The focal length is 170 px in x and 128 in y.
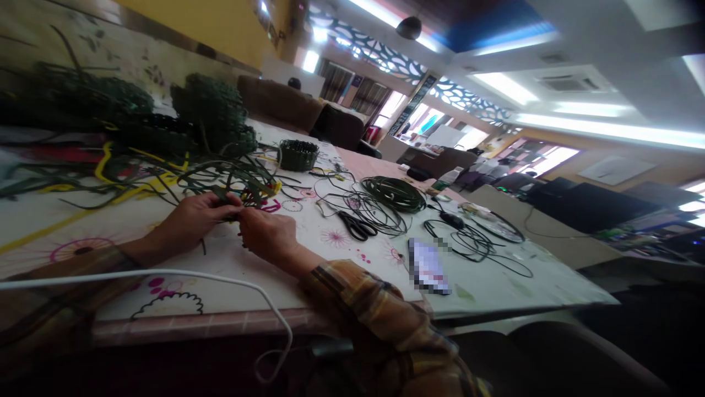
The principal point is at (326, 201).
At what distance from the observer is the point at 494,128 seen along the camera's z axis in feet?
19.808

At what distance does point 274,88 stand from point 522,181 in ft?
13.772

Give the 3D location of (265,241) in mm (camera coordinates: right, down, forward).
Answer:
(-84, 73, 238)

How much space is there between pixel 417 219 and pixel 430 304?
1.220 ft

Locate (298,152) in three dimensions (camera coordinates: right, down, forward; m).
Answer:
(-0.093, -0.219, 0.579)

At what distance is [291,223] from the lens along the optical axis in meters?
0.270

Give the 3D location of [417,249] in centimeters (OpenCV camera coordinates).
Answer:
(24.5, 16.6, 45.6)

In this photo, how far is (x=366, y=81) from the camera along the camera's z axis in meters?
4.442

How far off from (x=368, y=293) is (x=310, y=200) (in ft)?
1.096

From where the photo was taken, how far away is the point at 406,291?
0.337m

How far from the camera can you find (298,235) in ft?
1.241

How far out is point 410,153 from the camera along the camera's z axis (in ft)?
11.888

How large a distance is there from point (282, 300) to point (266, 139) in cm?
80.3

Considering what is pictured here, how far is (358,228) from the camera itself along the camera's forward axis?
44.7 cm

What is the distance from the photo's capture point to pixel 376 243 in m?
0.431

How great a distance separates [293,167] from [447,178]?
0.773 m

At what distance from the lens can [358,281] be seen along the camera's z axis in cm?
24.4
